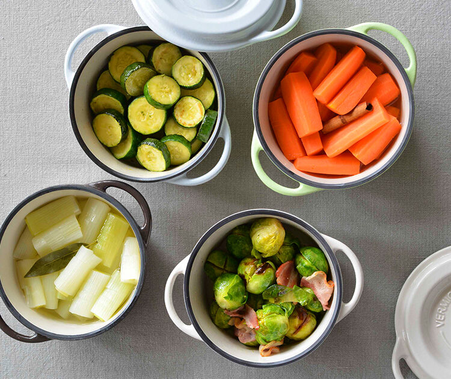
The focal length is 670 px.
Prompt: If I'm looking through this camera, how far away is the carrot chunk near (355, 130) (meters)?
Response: ~0.645 meters

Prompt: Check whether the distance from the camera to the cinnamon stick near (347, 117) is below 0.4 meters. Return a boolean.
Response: False

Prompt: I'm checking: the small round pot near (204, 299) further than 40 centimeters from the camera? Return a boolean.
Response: True

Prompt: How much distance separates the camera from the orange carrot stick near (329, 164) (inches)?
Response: ~25.8 inches

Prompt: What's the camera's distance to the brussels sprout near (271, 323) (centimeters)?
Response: ~63.6 centimeters

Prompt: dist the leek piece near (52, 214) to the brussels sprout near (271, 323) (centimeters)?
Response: ~24.4 centimeters

